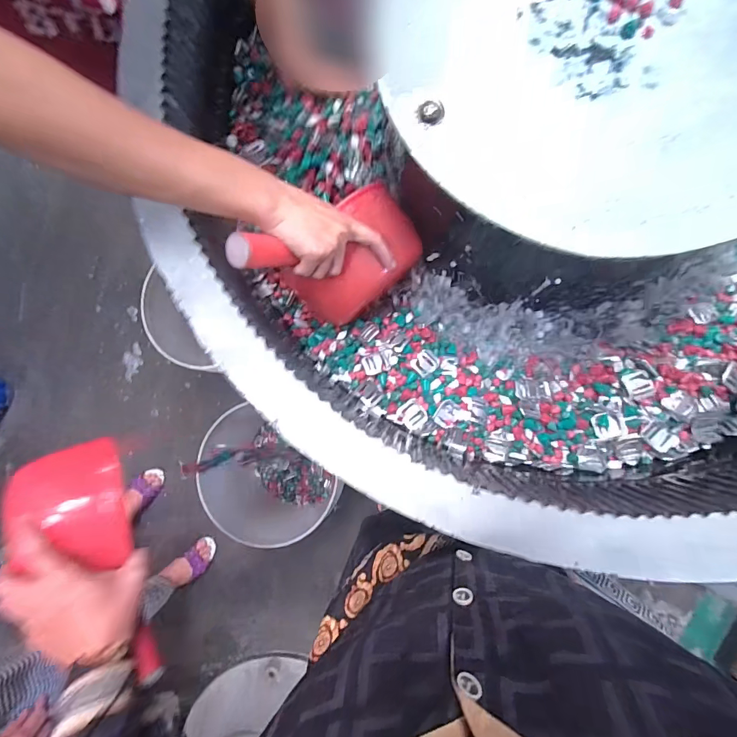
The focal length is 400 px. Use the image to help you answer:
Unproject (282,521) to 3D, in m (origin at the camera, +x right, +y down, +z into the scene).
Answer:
(-0.243, 0.433, 1.136)

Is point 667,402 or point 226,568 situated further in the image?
point 226,568

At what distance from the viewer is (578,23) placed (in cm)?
35.6

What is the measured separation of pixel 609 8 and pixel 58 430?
173.3 cm

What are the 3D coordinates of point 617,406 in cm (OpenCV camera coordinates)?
(31.6, 4.8, 50.8)

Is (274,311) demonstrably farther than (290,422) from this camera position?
Yes

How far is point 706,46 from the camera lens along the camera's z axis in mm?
342

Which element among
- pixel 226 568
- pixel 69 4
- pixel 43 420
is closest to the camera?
pixel 69 4

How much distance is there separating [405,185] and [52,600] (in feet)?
1.823

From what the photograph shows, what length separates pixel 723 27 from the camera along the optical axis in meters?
0.341

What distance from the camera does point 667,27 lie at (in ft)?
1.135

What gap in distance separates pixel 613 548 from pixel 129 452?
1.348m

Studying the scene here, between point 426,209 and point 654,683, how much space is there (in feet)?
1.477

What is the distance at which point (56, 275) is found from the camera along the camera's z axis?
145.1 cm

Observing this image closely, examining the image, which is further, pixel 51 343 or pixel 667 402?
pixel 51 343

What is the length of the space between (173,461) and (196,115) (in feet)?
3.645

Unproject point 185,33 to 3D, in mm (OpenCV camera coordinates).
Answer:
(-207, -379, 452)

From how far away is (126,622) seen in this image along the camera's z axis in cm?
36.9

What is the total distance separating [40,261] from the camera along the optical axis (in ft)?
4.789

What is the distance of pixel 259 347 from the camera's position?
0.380m

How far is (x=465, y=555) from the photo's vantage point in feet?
1.121

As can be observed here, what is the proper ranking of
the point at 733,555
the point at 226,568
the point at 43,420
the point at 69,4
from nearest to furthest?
the point at 733,555 < the point at 69,4 < the point at 226,568 < the point at 43,420

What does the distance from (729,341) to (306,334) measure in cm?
54.2
